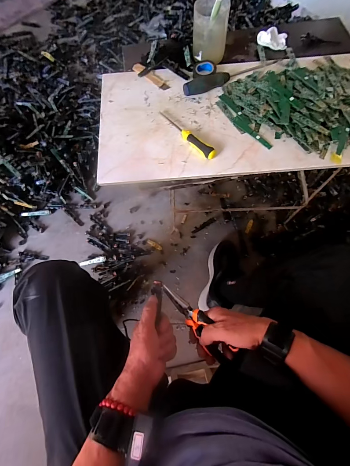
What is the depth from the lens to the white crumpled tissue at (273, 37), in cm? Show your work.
Opposite edges: (256, 38), (287, 37)
Physical span across the view ≈ 7.4 cm
Apparent span = √((287 − 256)² + (38 − 37)²) = 31 px
Focal length ≈ 250 px
Depth = focal length × physical span / apparent span = 250 × 7.4 / 31 = 59.7 cm
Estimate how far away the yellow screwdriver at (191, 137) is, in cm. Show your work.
Opposite edges: (160, 112), (214, 156)
Physical span across the view ≈ 14.0 cm
Apparent span = √((214 − 160)² + (156 − 112)²) = 70 px
Depth = focal length × physical span / apparent span = 250 × 14.0 / 70 = 50.0 cm
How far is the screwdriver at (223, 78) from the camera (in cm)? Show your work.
Opposite edges: (183, 85), (276, 62)
Physical span across the view ≈ 20.8 cm
Apparent span = √((276 − 183)² + (85 − 62)²) = 96 px
Depth = focal length × physical span / apparent span = 250 × 20.8 / 96 = 54.2 cm
